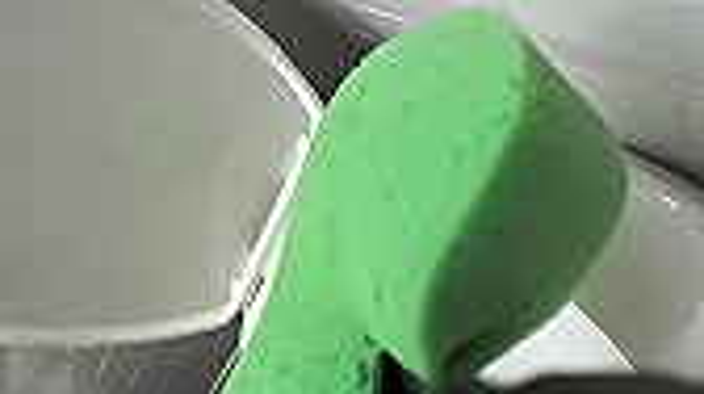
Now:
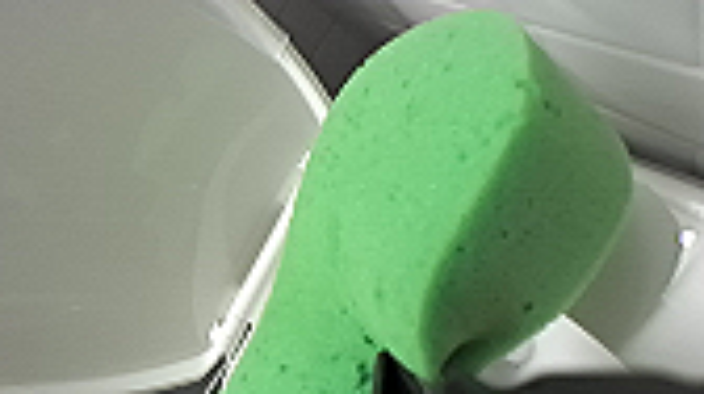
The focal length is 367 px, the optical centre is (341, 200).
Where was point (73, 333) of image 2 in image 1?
[126, 284]
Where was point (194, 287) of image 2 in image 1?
[216, 248]
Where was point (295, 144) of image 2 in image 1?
[291, 133]
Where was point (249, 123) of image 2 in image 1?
[253, 116]
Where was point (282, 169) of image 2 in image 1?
[280, 152]
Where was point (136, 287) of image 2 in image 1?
[171, 248]
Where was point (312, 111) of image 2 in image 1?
[300, 105]
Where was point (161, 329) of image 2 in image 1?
[191, 283]
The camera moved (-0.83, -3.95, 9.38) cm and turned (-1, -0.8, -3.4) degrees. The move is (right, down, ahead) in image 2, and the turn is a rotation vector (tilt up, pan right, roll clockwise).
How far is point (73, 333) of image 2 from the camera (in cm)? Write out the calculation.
Same point in image 1: (126, 284)
Lens distortion: small
Without the rotation = (126, 284) rotated by (1, 0.8, 3.4) degrees = (129, 264)
Parallax in y = 264 - 333 = -69 px
Pixels from centre = 264 - 200 = 64 px
Depth = (focal length * move down - pixels from centre * move ahead) / parallax = (367 * (-3.95) - 64 * 9.38) / (-69) = (-1449.65 - 600.32) / (-69) = -2049.97 / (-69) = 29.7 cm
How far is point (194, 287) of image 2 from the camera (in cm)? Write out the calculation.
Same point in image 1: (216, 248)
Lens distortion: small
Without the rotation = (216, 248) rotated by (1, 0.8, 3.4) degrees = (220, 234)
Parallax in y = 234 - 287 = -53 px
Pixels from centre = 234 - 200 = 34 px
Depth = (focal length * move down - pixels from centre * move ahead) / parallax = (367 * (-3.95) - 34 * 9.38) / (-53) = (-1449.65 - 318.92) / (-53) = -1768.57 / (-53) = 33.4 cm
